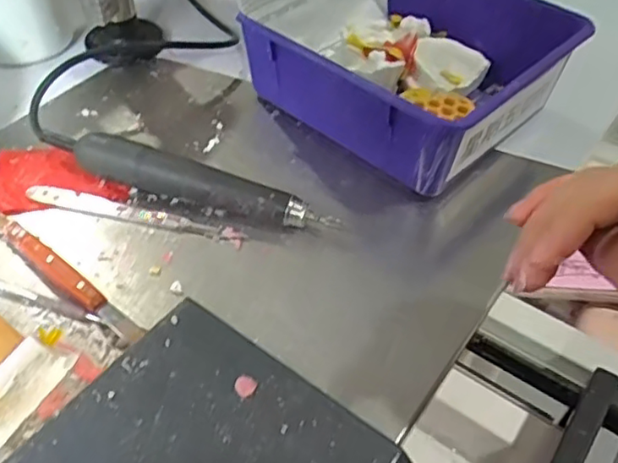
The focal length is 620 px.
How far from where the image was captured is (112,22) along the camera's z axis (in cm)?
47.0

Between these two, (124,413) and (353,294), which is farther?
(353,294)

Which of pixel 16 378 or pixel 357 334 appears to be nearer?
pixel 16 378

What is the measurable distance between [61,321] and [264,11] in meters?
0.24

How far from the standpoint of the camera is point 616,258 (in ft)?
0.70

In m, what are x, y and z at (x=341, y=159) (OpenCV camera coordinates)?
(0.021, -0.046, 0.399)

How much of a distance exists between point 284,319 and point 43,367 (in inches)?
5.40

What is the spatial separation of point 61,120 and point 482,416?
13.90 inches

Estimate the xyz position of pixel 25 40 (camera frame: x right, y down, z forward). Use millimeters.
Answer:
(-211, -142, 457)

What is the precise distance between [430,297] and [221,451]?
173 millimetres

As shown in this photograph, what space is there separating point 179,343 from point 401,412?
12.7cm

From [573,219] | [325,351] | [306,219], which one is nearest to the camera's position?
[573,219]

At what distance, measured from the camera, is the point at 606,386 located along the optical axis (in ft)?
1.30

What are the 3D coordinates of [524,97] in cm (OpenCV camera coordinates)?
(13.2, -8.2, 38.8)

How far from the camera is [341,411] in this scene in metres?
0.19

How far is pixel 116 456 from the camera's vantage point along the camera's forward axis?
0.594ft

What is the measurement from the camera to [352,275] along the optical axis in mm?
338

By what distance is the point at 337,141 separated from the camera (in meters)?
0.40

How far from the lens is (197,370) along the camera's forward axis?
0.659 ft

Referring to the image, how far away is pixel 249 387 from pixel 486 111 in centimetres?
20.2

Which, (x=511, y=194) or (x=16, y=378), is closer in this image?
(x=16, y=378)

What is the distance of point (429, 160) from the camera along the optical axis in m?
0.35

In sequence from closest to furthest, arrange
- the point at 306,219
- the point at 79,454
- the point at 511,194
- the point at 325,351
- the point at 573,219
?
the point at 79,454, the point at 573,219, the point at 325,351, the point at 306,219, the point at 511,194
